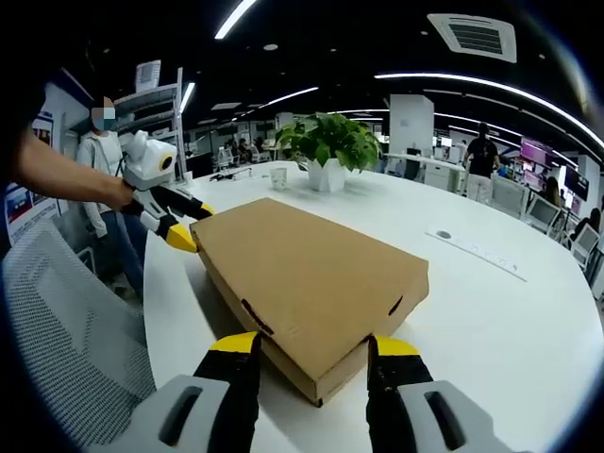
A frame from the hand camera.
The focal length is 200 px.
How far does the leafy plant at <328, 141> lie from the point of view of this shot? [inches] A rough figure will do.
From the lens, the leafy plant at <328, 141> is about 23 inches away.

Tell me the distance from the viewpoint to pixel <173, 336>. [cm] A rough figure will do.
From the lens, pixel <173, 336> is about 19 centimetres away.

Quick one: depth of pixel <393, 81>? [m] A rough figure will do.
Looking through the camera, pixel <393, 81> is about 3.38 metres away.

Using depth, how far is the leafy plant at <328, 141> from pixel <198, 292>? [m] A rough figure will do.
The leafy plant at <328, 141> and pixel <198, 292> sit about 0.56 metres from each other.

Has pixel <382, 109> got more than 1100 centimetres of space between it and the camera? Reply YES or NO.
NO.

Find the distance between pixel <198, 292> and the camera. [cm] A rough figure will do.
The range from the camera to pixel <198, 292> is 27 centimetres.

